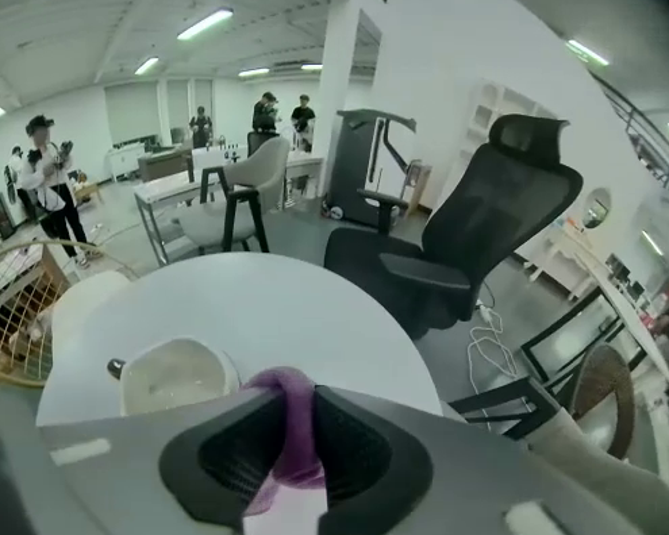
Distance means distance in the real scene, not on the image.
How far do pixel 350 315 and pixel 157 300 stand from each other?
294 millimetres

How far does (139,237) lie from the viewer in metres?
1.718

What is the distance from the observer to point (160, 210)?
1.026 m

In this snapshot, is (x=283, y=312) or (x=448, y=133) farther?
(x=448, y=133)

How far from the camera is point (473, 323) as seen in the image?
1.281 meters

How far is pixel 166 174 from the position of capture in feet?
7.390

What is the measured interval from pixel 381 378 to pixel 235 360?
0.571 feet

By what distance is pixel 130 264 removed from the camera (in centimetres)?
139.4

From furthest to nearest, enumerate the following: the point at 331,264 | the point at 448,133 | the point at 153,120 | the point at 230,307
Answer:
the point at 153,120, the point at 448,133, the point at 331,264, the point at 230,307

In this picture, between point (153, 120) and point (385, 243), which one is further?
point (153, 120)

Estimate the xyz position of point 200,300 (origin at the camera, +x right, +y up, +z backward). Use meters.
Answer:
(-0.195, -0.046, -0.256)

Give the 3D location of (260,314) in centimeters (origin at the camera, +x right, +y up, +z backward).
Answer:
(-10.1, -6.4, -26.1)

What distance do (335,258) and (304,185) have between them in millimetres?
2002

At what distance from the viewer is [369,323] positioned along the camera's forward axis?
11.06 inches

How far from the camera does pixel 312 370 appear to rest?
213 mm

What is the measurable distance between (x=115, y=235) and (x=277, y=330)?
9.867 feet

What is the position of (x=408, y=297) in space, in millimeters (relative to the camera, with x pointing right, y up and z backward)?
(202, -80, -543)

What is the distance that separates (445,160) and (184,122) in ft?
17.843

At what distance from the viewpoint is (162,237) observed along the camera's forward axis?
3.932 feet

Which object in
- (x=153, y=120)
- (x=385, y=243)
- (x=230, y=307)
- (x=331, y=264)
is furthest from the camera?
(x=153, y=120)

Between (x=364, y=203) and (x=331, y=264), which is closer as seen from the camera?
(x=331, y=264)

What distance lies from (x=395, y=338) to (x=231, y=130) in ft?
18.960

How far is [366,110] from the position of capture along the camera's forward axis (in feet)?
5.080
